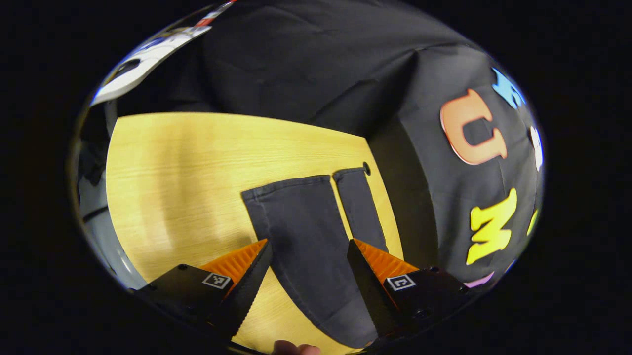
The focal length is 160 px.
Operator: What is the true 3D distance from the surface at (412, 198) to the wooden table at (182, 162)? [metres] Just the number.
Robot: 0.677
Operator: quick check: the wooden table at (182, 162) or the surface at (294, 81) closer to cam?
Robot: wooden table at (182, 162)
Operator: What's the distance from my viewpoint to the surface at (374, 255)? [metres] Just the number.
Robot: 0.107
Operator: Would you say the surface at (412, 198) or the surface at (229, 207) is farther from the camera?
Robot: surface at (412, 198)
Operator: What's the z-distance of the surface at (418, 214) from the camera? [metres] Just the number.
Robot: 0.521
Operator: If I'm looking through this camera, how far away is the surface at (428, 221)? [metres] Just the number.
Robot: 0.488
